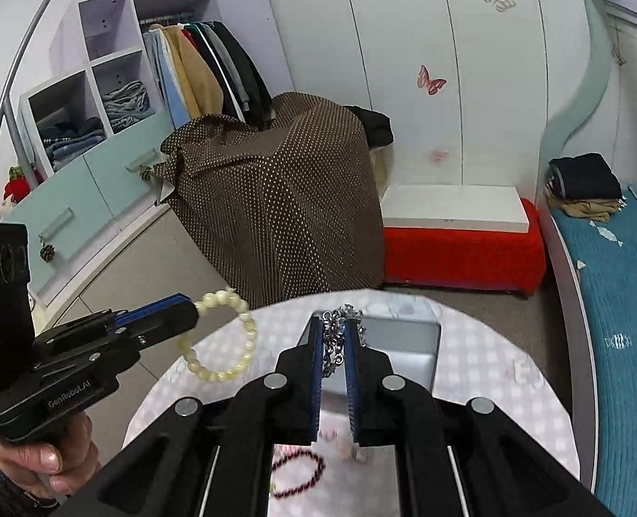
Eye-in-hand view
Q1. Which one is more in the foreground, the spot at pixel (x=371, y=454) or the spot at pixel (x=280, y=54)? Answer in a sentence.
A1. It's the spot at pixel (x=371, y=454).

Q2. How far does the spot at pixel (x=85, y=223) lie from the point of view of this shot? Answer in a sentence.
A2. It's about 663 millimeters away.

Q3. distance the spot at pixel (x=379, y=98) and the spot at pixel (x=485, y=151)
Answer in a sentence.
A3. They're about 524 millimeters apart.

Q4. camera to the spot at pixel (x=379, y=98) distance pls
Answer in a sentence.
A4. It's about 1101 millimeters away.

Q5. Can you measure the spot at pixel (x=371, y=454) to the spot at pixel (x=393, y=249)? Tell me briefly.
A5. About 989 millimeters.

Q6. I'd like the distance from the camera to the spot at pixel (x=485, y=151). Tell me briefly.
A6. Estimated at 1051 millimeters.

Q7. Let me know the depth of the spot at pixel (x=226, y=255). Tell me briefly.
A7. 986 millimeters from the camera.

